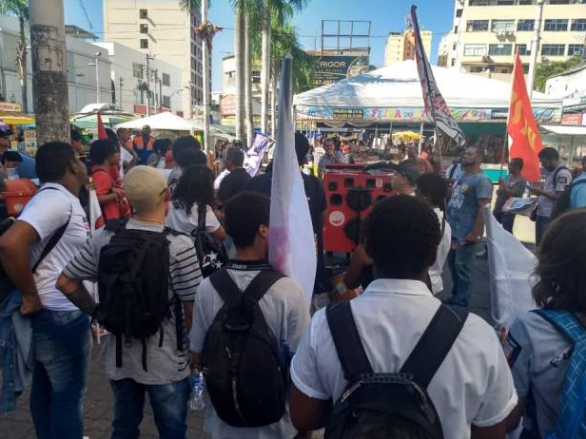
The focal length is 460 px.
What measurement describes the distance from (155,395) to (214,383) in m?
0.56

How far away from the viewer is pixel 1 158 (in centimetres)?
613

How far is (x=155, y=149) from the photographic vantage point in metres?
9.01

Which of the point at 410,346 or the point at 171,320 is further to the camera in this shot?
the point at 171,320

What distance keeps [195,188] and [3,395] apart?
1690mm

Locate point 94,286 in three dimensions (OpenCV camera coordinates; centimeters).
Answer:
(-122, 41, 284)

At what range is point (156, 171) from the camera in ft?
7.25

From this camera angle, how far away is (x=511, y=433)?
165 cm

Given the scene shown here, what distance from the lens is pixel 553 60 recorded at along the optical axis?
206 ft

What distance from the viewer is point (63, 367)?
2407mm

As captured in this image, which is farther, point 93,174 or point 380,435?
point 93,174

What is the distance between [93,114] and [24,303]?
75.3ft

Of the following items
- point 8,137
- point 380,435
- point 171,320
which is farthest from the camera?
point 8,137

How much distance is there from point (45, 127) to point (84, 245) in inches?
94.7

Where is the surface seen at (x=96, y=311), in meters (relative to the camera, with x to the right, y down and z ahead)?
(-0.88, 0.41, 2.07)

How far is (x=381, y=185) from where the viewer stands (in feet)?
17.2

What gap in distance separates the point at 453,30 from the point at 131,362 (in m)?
86.8

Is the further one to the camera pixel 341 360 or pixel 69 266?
pixel 69 266

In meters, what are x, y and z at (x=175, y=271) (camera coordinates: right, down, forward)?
(-0.53, 0.24, 2.10)

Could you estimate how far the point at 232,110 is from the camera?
2143 centimetres

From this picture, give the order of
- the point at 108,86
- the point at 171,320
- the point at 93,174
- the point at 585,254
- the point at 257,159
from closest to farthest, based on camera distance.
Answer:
the point at 585,254 < the point at 171,320 < the point at 93,174 < the point at 257,159 < the point at 108,86

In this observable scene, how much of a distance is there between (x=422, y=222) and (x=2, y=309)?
229 cm

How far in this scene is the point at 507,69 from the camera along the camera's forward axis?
65.4 meters
